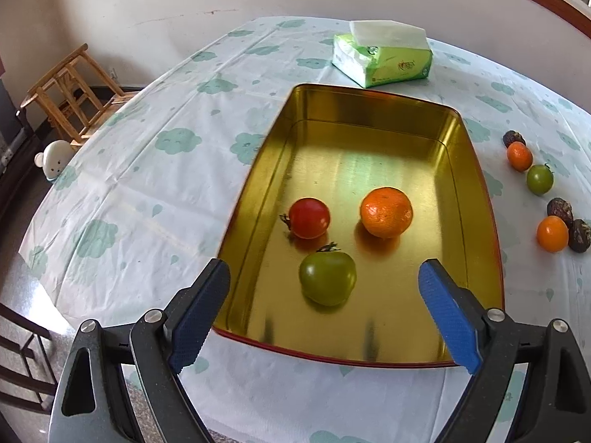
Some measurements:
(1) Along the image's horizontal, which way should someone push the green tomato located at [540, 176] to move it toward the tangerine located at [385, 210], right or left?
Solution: Left
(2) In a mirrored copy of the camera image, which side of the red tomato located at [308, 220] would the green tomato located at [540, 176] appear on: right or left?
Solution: Left
